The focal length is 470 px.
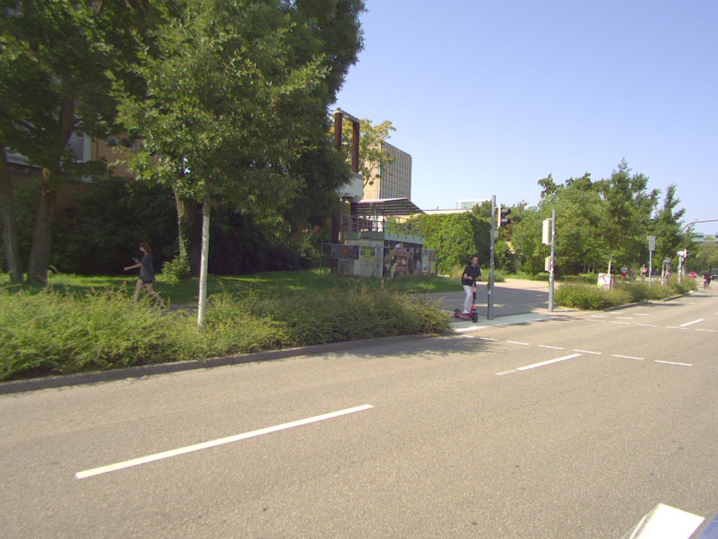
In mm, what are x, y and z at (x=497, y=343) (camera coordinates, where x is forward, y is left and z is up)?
(9560, -2789, -1427)

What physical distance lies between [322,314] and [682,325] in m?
10.4

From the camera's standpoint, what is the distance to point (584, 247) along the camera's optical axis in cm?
4506

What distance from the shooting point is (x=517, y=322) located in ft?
42.9

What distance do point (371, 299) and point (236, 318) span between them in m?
2.93

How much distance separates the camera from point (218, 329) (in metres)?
7.47

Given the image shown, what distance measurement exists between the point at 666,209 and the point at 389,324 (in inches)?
1086

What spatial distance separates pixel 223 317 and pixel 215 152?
8.63 ft

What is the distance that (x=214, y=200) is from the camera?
8.17 m

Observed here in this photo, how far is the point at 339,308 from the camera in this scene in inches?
374

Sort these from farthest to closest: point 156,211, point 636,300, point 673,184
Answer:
1. point 673,184
2. point 156,211
3. point 636,300

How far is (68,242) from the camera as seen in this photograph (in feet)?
70.9

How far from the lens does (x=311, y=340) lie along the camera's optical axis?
869cm

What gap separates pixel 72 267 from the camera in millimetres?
21303

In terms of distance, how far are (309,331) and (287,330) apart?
40cm

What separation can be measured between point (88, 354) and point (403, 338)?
579 cm

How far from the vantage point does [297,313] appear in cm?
872

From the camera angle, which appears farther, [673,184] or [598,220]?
[673,184]

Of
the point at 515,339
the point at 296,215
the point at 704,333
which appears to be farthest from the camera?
the point at 296,215

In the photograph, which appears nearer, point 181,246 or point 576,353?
point 576,353

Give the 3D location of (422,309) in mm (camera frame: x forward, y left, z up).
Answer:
(10779, -1446, -888)

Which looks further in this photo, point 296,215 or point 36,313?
point 296,215

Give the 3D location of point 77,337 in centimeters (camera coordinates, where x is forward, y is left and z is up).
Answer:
(628, 372, -86)
